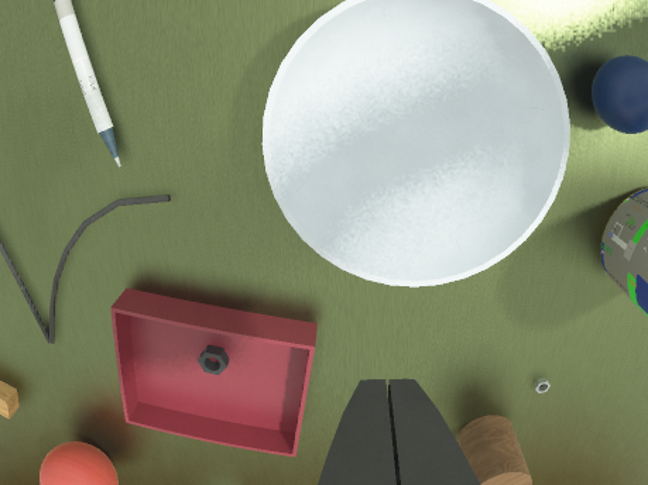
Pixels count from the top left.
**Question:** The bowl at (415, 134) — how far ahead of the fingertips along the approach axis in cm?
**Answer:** approx. 11.0 cm

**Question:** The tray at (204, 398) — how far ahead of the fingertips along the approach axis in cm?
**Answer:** approx. 10.8 cm

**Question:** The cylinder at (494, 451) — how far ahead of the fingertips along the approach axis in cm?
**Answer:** approx. 7.8 cm

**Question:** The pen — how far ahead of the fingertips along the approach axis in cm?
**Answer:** approx. 10.5 cm

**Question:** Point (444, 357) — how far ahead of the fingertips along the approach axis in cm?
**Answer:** approx. 11.3 cm

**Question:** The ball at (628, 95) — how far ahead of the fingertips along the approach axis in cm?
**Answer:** approx. 7.9 cm

